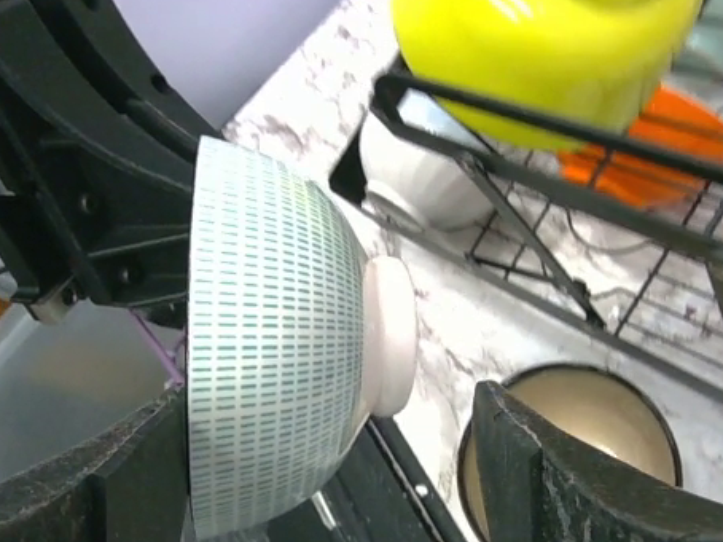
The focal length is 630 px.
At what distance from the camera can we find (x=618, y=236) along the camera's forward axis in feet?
1.428

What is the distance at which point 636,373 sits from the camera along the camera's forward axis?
398 mm

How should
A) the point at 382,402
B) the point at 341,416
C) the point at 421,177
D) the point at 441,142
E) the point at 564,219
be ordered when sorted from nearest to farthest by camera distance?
the point at 341,416, the point at 382,402, the point at 441,142, the point at 421,177, the point at 564,219

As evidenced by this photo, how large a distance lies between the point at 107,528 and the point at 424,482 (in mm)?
394

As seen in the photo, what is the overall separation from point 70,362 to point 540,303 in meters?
0.579

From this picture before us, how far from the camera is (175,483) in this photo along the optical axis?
11.4 centimetres

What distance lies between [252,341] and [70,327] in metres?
0.736

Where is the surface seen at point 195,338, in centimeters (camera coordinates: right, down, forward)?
(-3.3, 1.3, 12.3)

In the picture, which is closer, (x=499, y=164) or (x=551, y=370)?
(x=499, y=164)

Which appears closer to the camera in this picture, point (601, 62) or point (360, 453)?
point (601, 62)

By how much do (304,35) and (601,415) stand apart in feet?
1.922

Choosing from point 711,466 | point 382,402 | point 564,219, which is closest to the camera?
point 382,402

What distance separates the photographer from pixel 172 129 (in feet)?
0.668

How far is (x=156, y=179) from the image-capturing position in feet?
0.632

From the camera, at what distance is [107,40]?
200 millimetres

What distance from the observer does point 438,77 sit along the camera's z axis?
0.222m

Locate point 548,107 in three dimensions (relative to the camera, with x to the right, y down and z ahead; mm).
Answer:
(62, -54, 211)

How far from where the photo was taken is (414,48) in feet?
0.734

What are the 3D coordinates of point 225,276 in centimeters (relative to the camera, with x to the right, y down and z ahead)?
(-2.8, 0.1, 12.9)

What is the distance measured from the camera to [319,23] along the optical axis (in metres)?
0.769

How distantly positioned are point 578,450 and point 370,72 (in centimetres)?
59.8

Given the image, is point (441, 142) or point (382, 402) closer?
point (382, 402)

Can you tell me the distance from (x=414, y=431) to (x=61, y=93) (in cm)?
35.8
